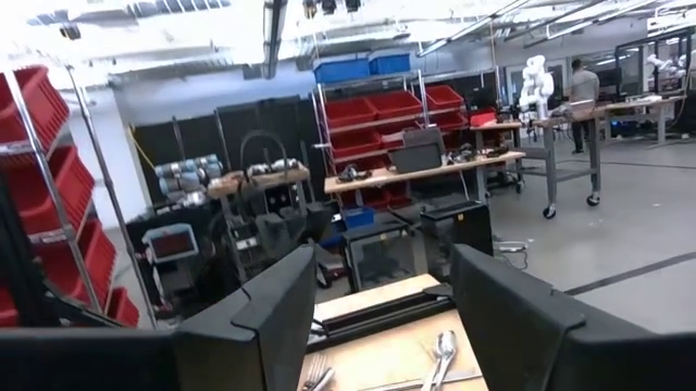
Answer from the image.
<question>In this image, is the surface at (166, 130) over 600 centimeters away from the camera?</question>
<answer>No.</answer>
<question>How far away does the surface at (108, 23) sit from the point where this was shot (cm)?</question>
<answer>359.7</answer>
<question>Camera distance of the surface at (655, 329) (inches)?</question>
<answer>68.6</answer>
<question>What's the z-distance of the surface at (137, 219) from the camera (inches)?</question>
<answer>96.3</answer>
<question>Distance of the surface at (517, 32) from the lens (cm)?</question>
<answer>488.7</answer>
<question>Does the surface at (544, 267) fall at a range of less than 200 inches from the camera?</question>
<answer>Yes.</answer>
